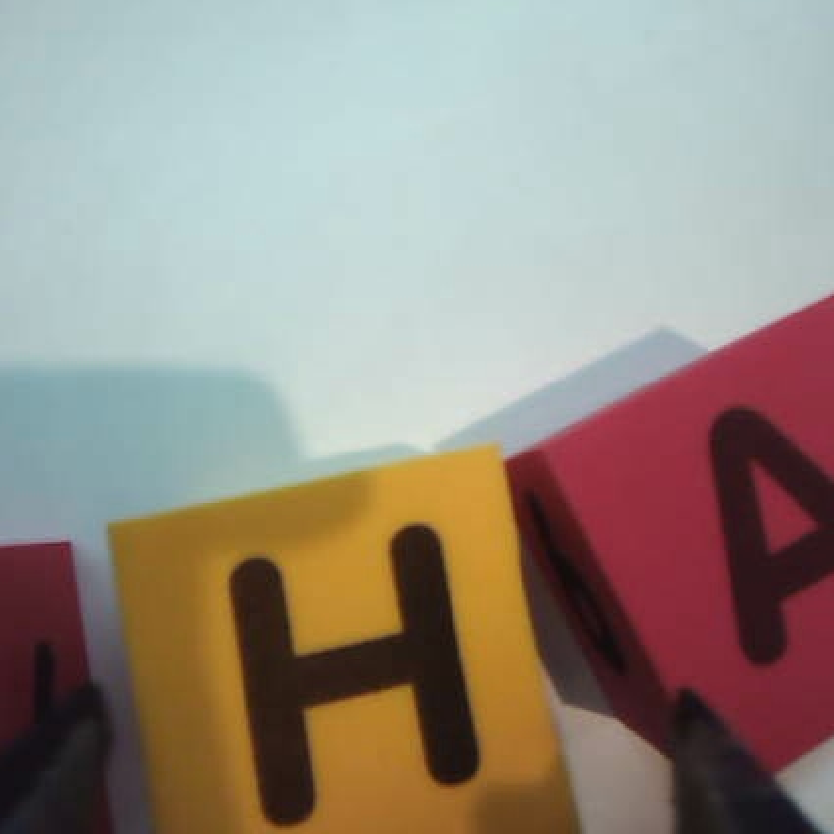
In the left-right direction, the yellow block at (300,710) is displaced from the claw by 0.4 in left.
The red block at (756,533) is located 2.1 in from the end effector's fingertips.
The camera sees the yellow block at (300,710) at a depth of 4.2 in.
